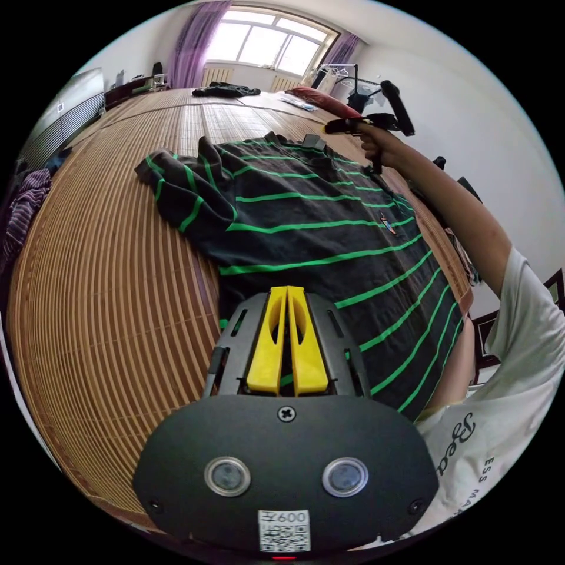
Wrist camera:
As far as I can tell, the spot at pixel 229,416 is 46 mm from the camera.
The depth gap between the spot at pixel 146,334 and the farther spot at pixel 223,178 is 114 mm.
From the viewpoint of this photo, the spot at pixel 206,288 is 203 mm away.
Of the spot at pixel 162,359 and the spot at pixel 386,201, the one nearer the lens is the spot at pixel 162,359.
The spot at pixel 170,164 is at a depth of 185 mm.
